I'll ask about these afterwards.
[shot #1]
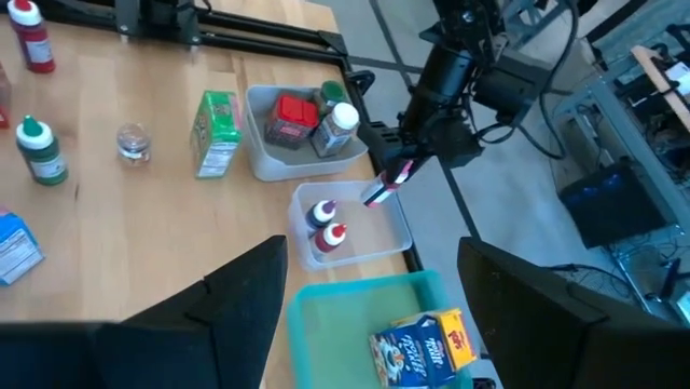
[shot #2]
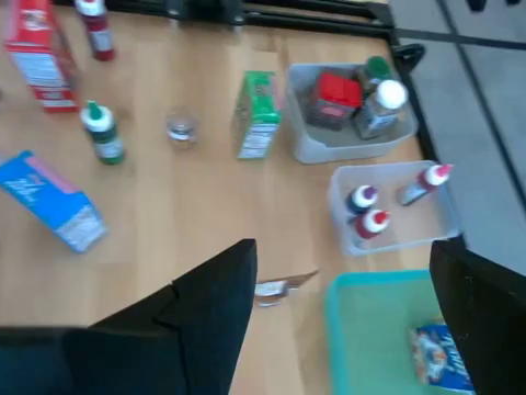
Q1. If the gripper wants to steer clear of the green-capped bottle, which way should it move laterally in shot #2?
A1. right

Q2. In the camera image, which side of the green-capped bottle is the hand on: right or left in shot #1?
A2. right

